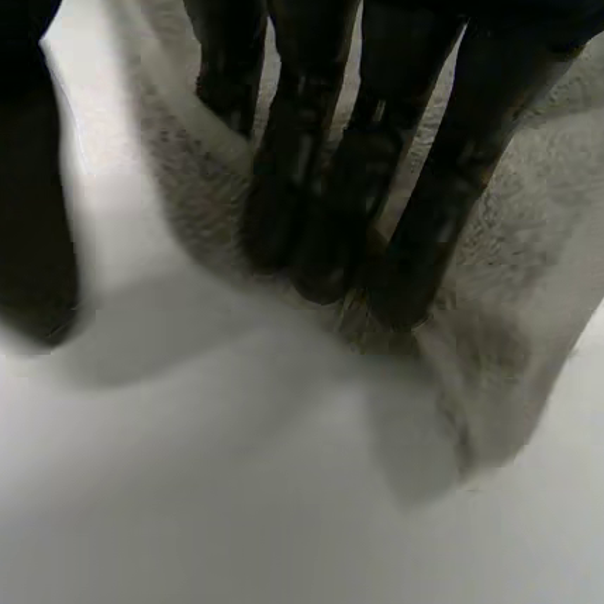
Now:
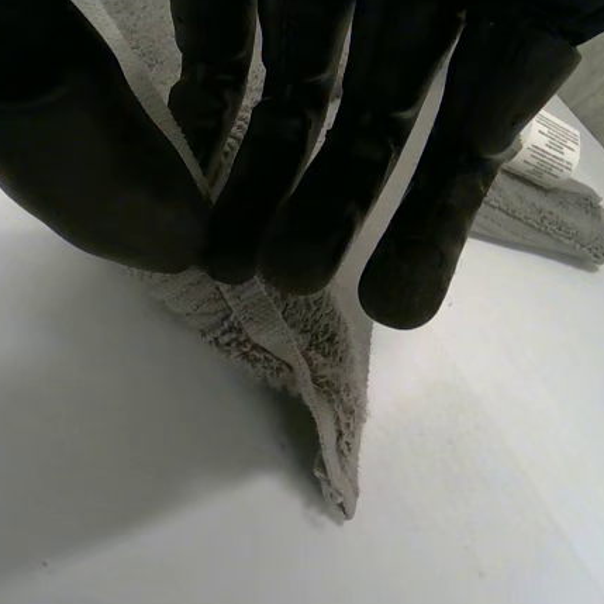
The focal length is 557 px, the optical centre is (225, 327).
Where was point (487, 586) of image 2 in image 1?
out of view
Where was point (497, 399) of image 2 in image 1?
out of view
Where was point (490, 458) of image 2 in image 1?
out of view
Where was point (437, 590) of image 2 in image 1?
out of view
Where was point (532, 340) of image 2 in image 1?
out of view
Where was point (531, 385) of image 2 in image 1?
out of view
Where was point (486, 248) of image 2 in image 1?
out of view
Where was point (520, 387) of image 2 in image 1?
out of view
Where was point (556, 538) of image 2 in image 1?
out of view
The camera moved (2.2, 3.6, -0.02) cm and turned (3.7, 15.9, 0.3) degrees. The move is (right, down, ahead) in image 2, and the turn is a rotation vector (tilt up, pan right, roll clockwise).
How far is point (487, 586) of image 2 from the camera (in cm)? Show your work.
Match in image 1: out of view, so can't triangulate
Estimated depth ≈ 16.0 cm
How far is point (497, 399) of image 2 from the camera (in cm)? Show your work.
Match in image 1: out of view, so can't triangulate
Estimated depth ≈ 21.3 cm
